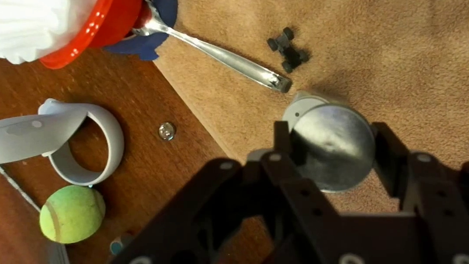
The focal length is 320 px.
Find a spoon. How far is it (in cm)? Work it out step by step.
Pixel: (266, 77)
Endpoints: (143, 18), (288, 90)
Span in the image = sqrt((288 - 143)**2 + (90 - 18)**2) = 162 px
True span ~ 16.6 cm
Depth = focal length * true span / span in the image = 320 * 16.6 / 162 = 32.8 cm
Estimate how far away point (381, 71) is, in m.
0.304
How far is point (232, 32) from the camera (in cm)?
33.7
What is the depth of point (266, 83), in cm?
32.5
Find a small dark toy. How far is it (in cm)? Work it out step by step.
Pixel: (295, 57)
Endpoints: (279, 36), (298, 65)
Span in the image = sqrt((298 - 279)**2 + (65 - 36)**2) = 35 px
True span ~ 3.5 cm
Depth = focal length * true span / span in the image = 320 * 3.5 / 35 = 32.0 cm
